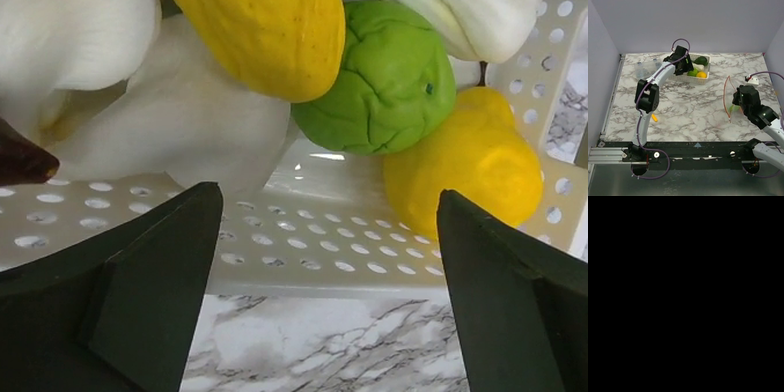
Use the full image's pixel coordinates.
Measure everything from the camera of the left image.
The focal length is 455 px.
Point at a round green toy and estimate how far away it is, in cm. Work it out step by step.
Location: (377, 91)
Opposite edges: (348, 152), (419, 16)
Size in pixels = sqrt((419 - 348)^2 + (152 - 16)^2) = 153 px
Actual size: about 6.0 cm
Depth = focal length * actual size / size in pixels = 455 * 6.0 / 153 = 17.8 cm
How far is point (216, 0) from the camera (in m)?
0.12
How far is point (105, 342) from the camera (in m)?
0.08
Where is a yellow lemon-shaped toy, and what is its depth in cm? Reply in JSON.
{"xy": [463, 163], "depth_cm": 19.7}
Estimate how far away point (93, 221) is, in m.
0.15
